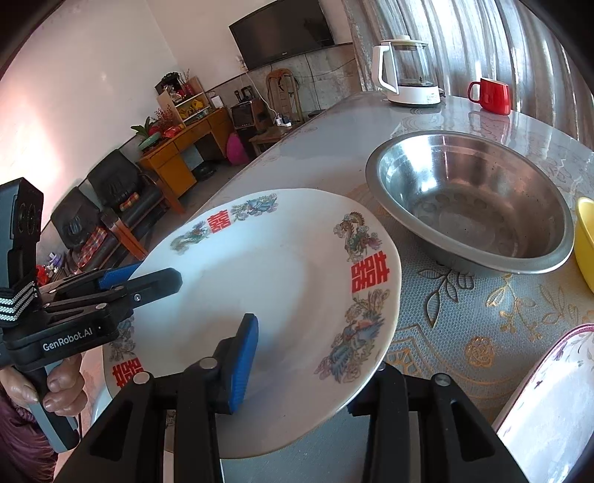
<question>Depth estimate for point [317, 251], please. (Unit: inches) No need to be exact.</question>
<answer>6 inches, roughly.</answer>
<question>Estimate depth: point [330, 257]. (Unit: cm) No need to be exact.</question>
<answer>14 centimetres or so.</answer>
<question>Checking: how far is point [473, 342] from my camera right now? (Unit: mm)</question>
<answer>I'd estimate 100 millimetres.</answer>
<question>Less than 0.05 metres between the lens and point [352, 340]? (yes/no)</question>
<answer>no</answer>
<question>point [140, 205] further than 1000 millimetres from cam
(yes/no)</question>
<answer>yes</answer>
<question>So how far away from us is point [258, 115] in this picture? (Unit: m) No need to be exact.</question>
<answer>1.97 metres, roughly.</answer>
